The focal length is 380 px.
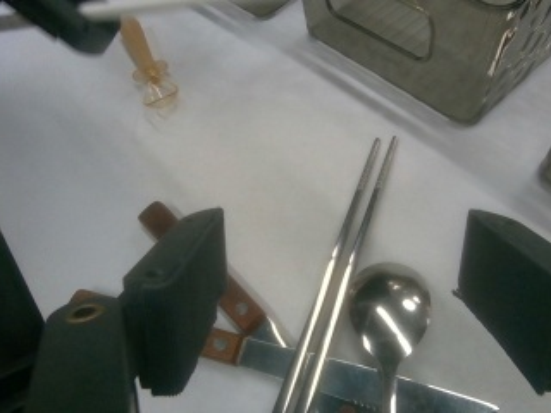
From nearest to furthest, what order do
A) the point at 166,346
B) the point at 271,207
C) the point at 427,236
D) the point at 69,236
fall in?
the point at 166,346
the point at 427,236
the point at 271,207
the point at 69,236

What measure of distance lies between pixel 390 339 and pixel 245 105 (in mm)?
181

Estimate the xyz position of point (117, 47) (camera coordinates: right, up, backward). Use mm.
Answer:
(-133, 135, -330)

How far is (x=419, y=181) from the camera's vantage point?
8.02 inches

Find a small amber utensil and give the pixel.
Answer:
(152, 73)

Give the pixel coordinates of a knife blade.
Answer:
[357, 377]

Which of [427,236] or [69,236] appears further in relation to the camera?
[69,236]

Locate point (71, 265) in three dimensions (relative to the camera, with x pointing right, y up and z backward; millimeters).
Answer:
(-117, -34, -226)

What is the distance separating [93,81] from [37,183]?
0.097m

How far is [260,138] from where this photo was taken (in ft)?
0.803

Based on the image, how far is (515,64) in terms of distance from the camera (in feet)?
0.629

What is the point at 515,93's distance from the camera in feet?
0.717

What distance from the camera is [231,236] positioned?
0.213 m

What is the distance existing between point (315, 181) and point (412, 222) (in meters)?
0.060

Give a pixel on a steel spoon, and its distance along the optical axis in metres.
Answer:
[390, 308], 0.163 metres

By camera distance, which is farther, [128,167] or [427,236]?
[128,167]

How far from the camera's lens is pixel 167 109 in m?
0.278

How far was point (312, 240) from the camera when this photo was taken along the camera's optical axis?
0.658ft

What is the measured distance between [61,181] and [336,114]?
0.620 feet

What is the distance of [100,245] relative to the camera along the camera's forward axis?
0.753ft
